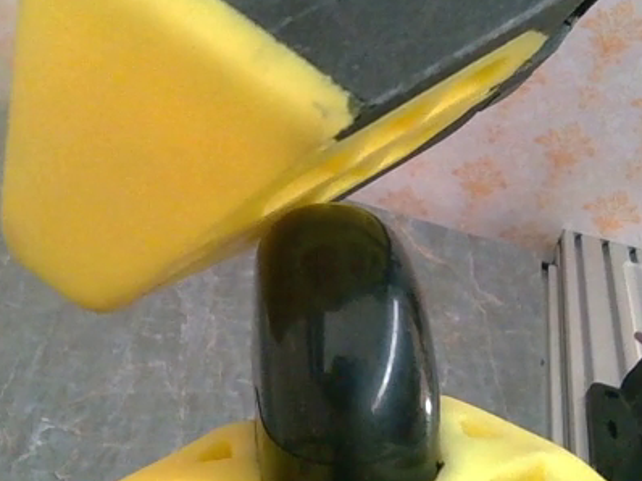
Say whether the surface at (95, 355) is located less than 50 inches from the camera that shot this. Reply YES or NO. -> YES
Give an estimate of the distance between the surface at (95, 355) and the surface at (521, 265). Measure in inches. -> 15.9 inches
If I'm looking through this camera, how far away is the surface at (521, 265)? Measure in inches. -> 24.9 inches
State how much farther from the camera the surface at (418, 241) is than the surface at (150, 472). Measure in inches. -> 22.3 inches
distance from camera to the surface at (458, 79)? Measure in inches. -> 2.5 inches
